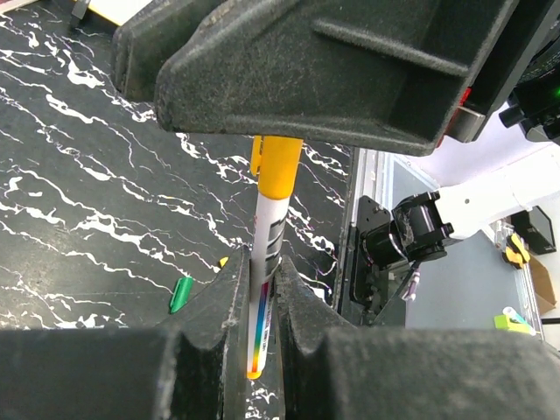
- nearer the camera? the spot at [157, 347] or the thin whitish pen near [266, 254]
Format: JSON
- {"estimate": "spot at [157, 347]"}
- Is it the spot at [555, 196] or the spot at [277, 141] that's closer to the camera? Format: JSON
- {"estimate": "spot at [277, 141]"}
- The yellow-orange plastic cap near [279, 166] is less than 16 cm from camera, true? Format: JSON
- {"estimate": true}
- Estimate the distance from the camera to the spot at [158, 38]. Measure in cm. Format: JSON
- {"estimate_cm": 7.3}
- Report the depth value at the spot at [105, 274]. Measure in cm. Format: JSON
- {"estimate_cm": 36.2}
